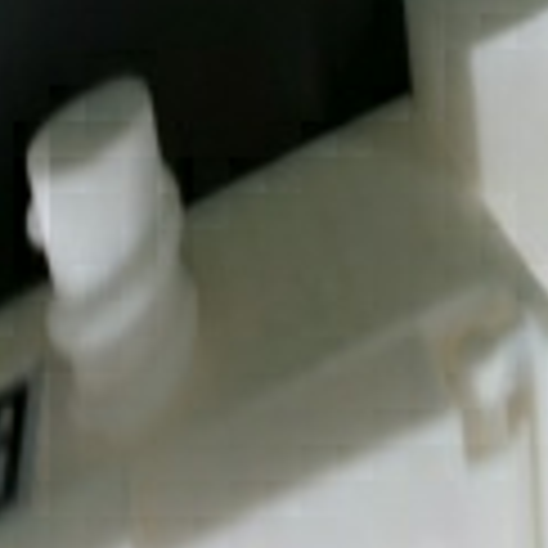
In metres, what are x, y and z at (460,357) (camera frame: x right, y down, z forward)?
(0.026, 0.006, 0.103)

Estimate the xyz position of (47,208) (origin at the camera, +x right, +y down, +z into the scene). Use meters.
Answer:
(-0.033, -0.005, 0.102)

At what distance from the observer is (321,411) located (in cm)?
10.2

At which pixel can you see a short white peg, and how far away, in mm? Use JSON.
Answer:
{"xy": [101, 208], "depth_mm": 100}

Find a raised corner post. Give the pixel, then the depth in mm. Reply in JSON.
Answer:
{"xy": [500, 74], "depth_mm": 118}

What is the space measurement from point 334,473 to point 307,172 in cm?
5.0

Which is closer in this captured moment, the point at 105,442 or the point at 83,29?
the point at 105,442

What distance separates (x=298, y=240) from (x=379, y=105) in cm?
3.2

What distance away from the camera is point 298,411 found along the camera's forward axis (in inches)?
4.04

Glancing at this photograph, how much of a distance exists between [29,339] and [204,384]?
0.139 ft

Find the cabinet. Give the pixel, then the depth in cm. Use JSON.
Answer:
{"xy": [276, 366], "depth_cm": 10.8}

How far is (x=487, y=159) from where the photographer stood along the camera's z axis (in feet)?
0.397

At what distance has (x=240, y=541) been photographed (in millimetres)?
96

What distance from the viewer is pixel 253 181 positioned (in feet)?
0.470

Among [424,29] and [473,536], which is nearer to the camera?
[473,536]

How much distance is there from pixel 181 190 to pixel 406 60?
48mm

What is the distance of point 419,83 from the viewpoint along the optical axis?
0.141 m

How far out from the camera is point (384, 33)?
14.5 centimetres

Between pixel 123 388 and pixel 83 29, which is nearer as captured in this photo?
pixel 123 388

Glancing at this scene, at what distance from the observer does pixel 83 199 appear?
10.0 centimetres
